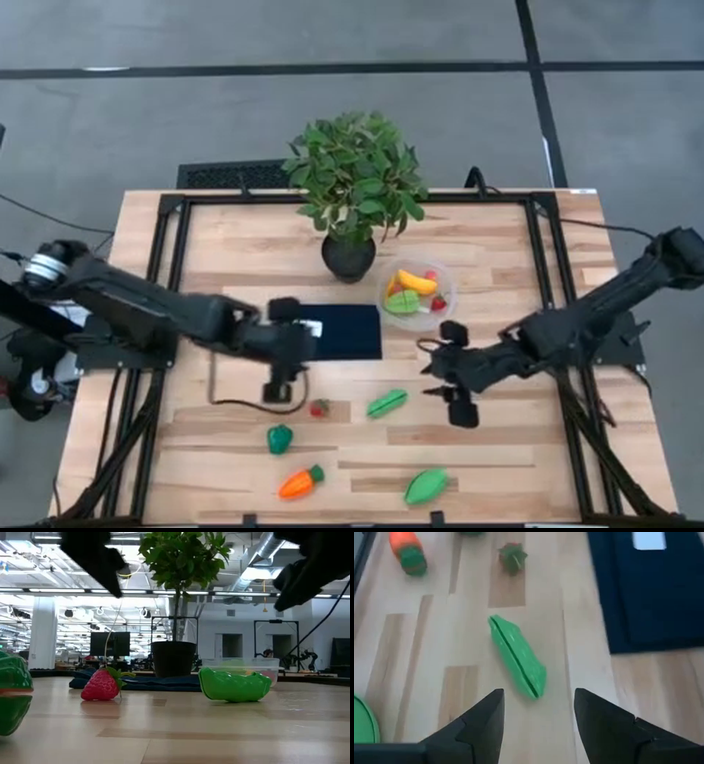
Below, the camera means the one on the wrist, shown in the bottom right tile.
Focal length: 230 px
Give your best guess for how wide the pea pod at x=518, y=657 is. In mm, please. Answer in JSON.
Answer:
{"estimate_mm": 29}
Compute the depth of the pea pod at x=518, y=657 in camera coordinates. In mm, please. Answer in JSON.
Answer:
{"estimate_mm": 217}
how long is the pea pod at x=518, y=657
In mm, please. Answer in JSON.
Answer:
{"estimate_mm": 93}
